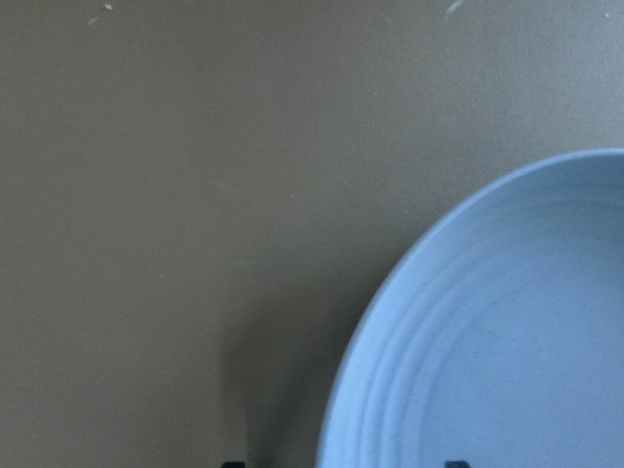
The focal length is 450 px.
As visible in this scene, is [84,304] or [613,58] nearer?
[84,304]

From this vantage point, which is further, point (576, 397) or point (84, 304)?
point (576, 397)

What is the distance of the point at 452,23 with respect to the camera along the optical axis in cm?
18.3

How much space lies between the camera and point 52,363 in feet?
0.484

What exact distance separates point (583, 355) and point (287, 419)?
120mm

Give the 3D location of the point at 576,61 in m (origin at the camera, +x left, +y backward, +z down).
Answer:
(-0.114, -0.194, -0.075)

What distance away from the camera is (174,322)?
15.6cm

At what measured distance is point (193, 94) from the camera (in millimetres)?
161

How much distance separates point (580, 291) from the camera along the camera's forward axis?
181 millimetres

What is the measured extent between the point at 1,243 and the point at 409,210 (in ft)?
0.464

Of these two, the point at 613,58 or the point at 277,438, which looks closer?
the point at 277,438

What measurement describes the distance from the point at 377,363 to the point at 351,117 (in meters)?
0.091

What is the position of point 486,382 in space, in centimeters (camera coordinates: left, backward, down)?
(-6.6, -17.2, 5.5)

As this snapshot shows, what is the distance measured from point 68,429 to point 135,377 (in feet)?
0.084

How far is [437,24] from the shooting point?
182 mm

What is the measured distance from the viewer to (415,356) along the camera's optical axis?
0.539 feet

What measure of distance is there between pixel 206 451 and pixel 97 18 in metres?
0.154

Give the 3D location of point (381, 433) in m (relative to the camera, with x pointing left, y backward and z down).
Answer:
(-0.024, -0.159, 0.069)

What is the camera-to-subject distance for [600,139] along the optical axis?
194 millimetres

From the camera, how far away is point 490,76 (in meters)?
0.185

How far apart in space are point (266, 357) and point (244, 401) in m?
0.017
